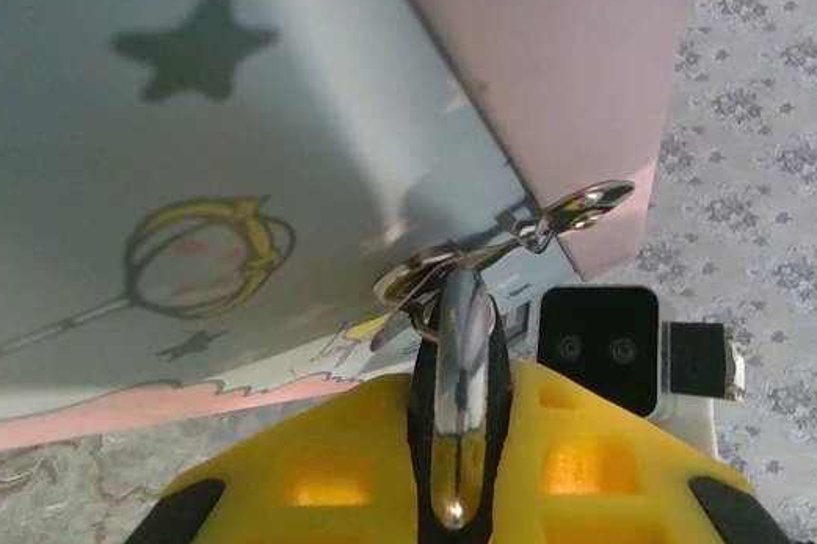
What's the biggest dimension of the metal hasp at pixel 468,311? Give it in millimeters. Roughly 28 mm.
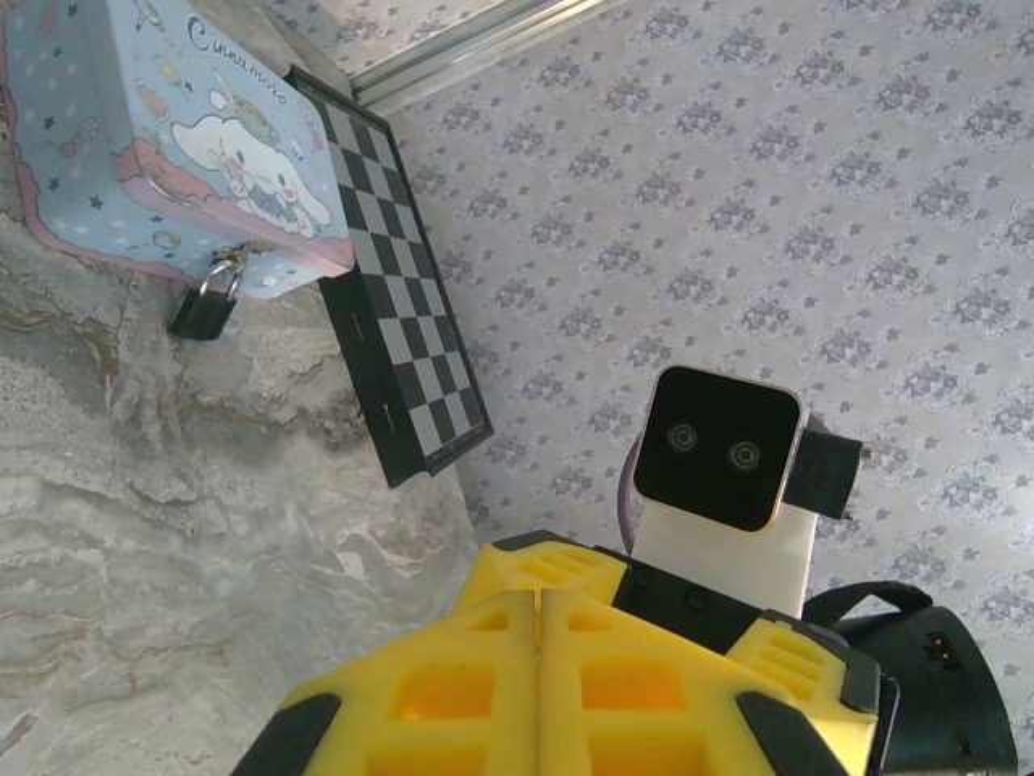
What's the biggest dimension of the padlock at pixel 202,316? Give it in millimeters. Roughly 53 mm.
